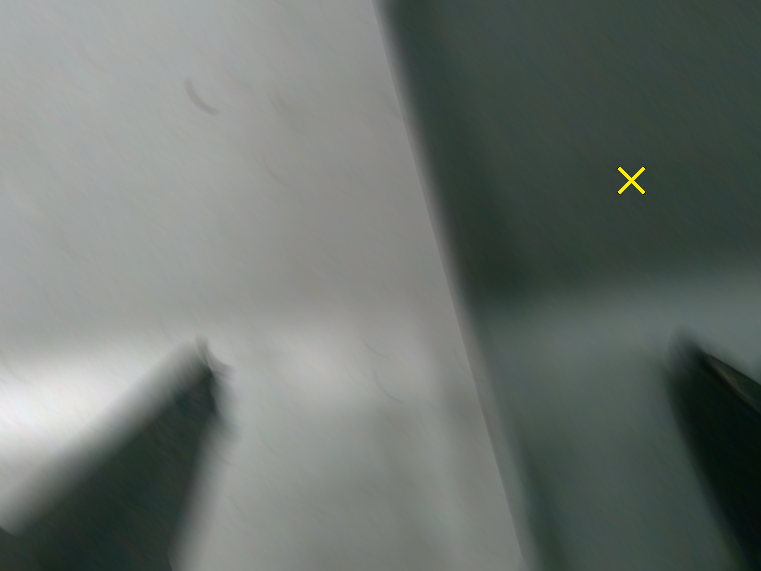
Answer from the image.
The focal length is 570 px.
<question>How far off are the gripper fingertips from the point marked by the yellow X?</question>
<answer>around 7.1 centimeters</answer>
